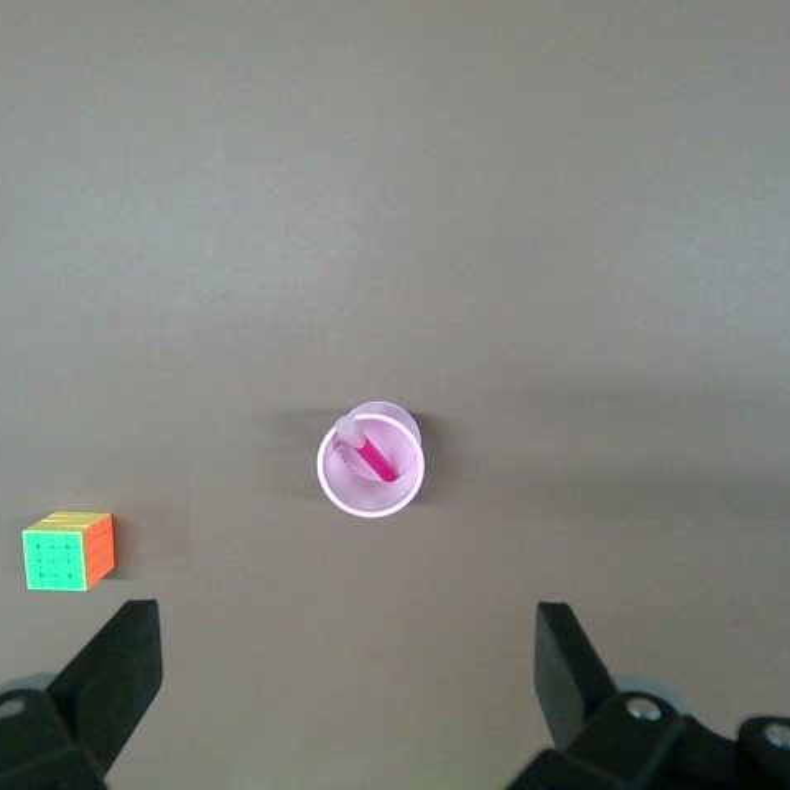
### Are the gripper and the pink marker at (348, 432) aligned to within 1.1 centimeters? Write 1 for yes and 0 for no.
0

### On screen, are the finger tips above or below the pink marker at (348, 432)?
Below.

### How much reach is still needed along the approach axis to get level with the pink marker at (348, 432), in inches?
Approx. 15.6 inches.

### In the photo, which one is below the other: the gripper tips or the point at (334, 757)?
The point at (334, 757).

